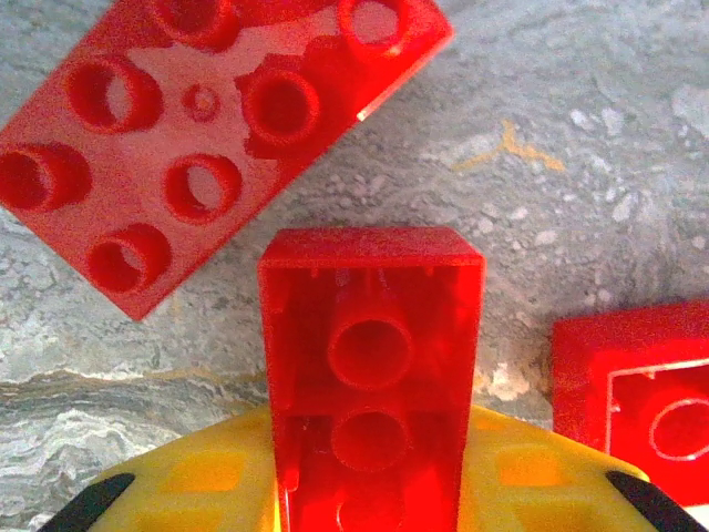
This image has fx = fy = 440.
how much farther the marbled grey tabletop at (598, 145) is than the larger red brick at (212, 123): 2.2 centimeters
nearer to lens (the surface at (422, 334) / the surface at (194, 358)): The surface at (422, 334)
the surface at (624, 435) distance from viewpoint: 7.6 centimeters
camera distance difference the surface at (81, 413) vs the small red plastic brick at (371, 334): 2.8 centimeters
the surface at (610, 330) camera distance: 8.0 centimeters
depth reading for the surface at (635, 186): 8.3 centimeters
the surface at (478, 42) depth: 7.4 centimeters
